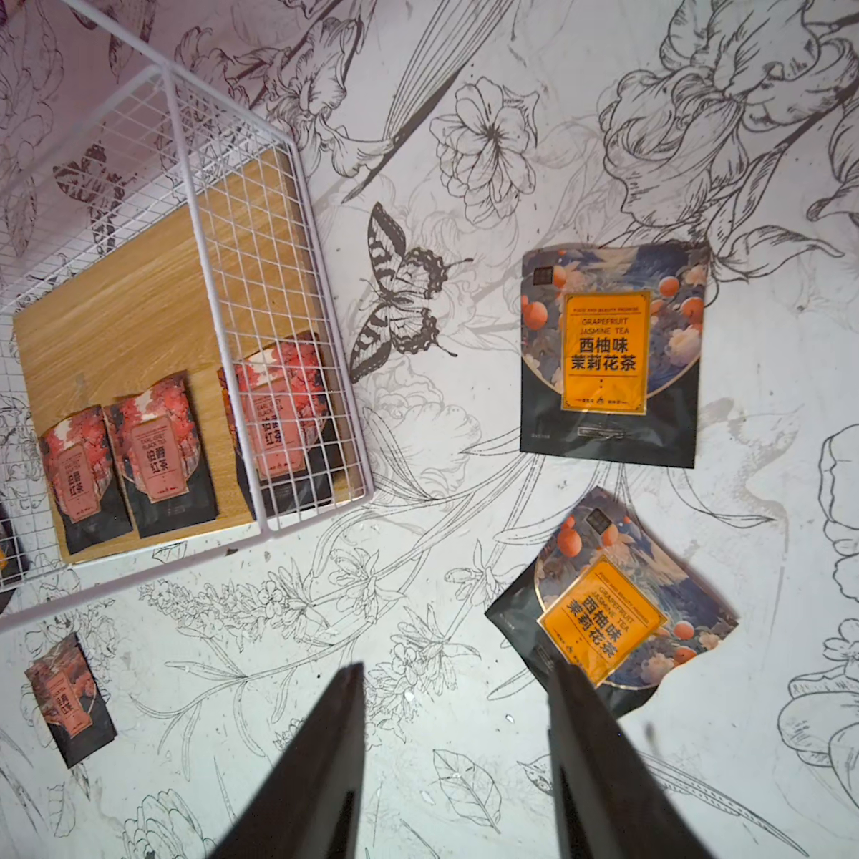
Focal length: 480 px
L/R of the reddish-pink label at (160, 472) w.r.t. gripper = left
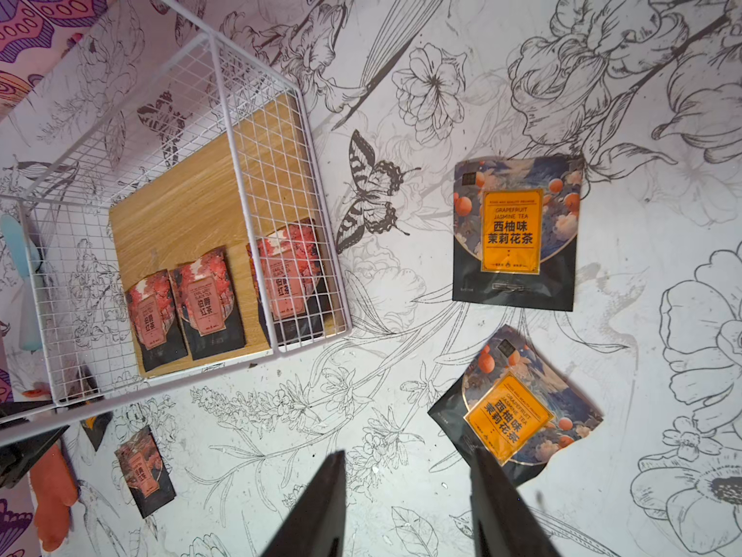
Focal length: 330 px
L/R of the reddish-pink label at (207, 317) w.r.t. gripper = left
